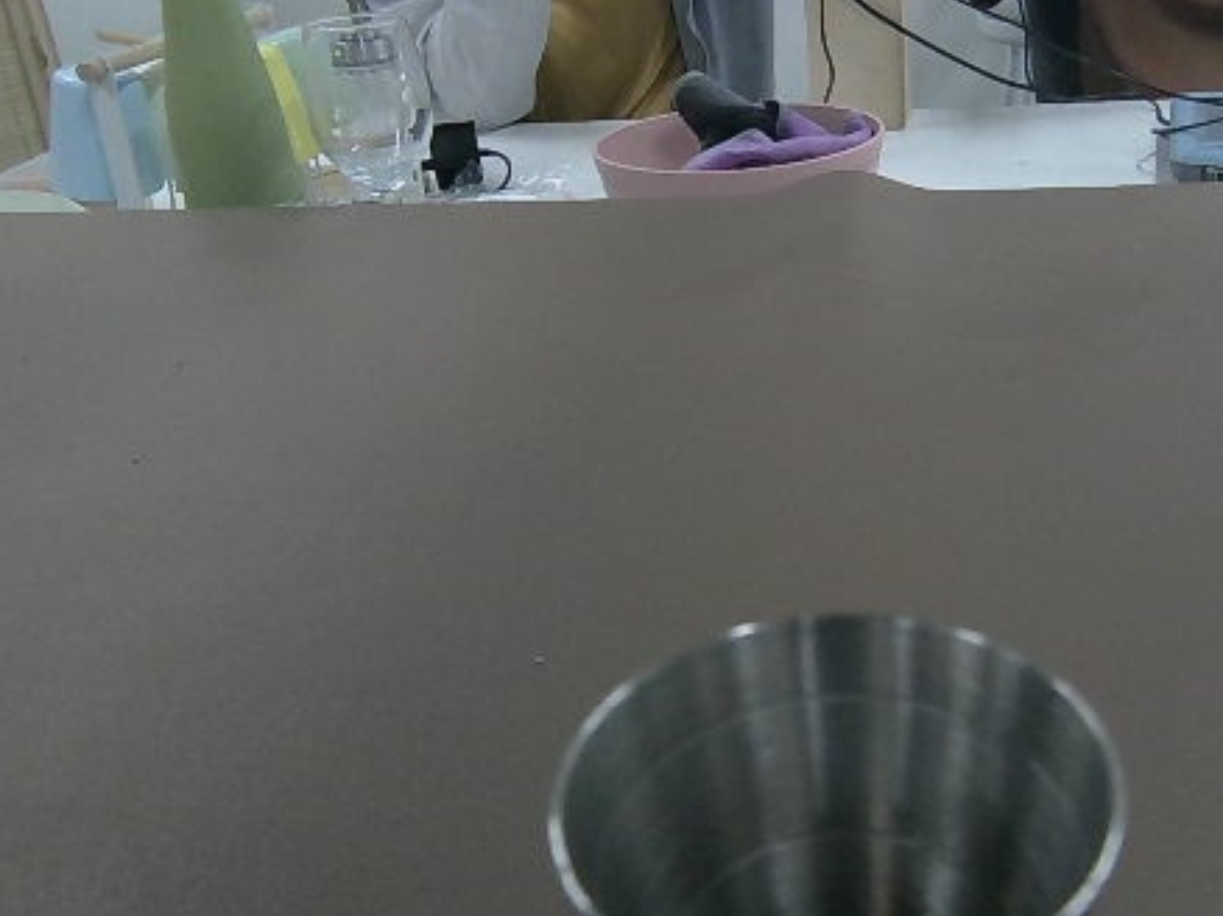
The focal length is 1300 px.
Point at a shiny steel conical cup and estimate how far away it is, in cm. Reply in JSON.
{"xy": [836, 830], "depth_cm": 13.3}
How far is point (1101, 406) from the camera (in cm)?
43.8
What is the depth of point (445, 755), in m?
0.30
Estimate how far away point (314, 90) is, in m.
0.92
